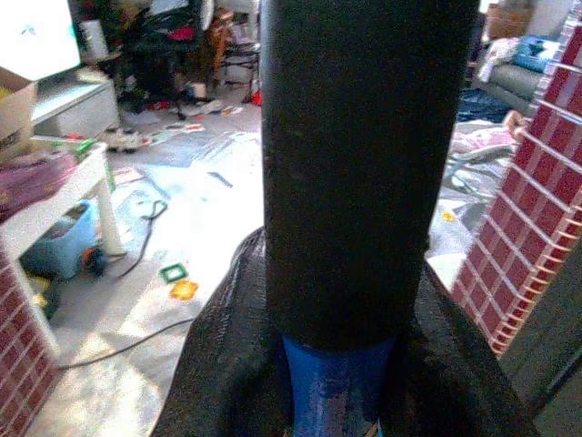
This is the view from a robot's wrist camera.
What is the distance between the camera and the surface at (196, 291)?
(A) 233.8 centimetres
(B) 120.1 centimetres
(B)
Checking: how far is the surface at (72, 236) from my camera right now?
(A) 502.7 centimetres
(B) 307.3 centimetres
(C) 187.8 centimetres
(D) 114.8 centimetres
(D)
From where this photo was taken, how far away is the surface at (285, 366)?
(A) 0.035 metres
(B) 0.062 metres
(B)
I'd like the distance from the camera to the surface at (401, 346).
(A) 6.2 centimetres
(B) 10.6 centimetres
(A)
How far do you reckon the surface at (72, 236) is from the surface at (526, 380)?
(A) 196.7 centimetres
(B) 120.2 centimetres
(B)
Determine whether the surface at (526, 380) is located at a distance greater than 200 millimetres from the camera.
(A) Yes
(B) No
(A)
